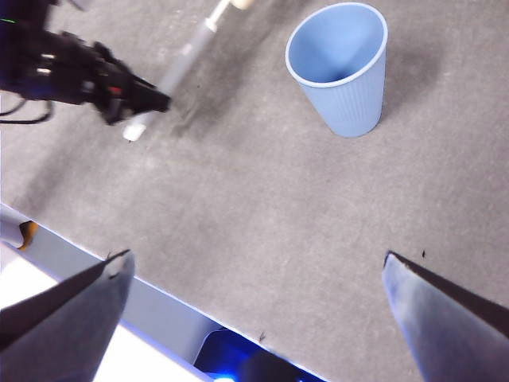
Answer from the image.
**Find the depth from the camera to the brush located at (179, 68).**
From the viewpoint of this photo, the brush located at (179, 68) is 0.510 meters away.

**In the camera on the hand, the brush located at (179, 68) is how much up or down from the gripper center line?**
Measured in the wrist cam image, the brush located at (179, 68)'s vertical distance from the end effector's aim line is 0.048 meters up.

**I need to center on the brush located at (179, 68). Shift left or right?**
Relative to my fingers, the brush located at (179, 68) is on my left.

